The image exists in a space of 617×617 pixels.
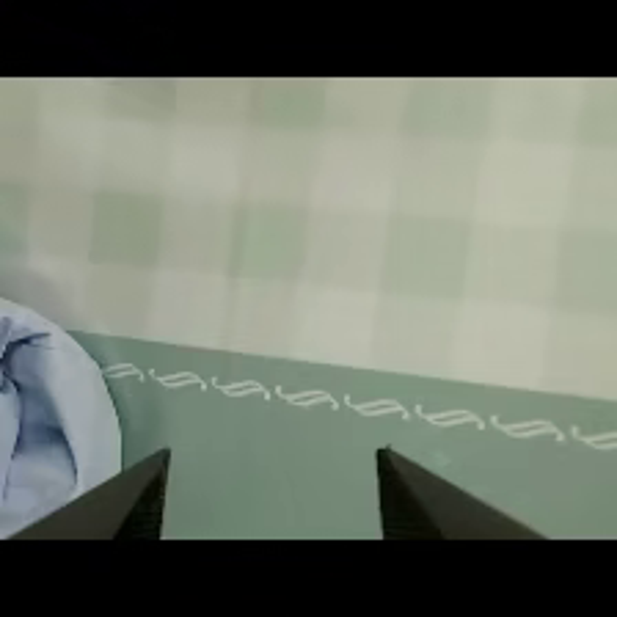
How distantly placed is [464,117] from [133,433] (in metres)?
0.233

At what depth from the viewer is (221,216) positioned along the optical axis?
328 mm

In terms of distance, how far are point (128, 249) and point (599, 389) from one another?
0.798 feet

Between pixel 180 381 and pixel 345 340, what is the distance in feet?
0.298

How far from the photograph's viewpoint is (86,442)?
341 mm

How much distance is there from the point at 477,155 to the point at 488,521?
211 mm

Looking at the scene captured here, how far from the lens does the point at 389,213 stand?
1.016 ft

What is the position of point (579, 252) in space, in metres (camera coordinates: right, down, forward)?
(0.143, -0.042, 0.290)

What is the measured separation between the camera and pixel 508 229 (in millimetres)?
297

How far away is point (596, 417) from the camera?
0.946 feet

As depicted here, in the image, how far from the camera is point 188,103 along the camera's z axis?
32.8 cm

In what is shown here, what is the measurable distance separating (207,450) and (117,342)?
77 millimetres

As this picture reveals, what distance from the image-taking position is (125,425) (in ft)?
1.130

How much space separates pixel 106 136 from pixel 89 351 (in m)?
0.116

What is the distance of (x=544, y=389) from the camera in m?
0.294

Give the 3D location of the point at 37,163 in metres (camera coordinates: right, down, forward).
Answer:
(-0.127, -0.099, 0.349)

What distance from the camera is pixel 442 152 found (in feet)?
0.994

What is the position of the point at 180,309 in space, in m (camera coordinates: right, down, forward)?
(-0.046, -0.018, 0.335)
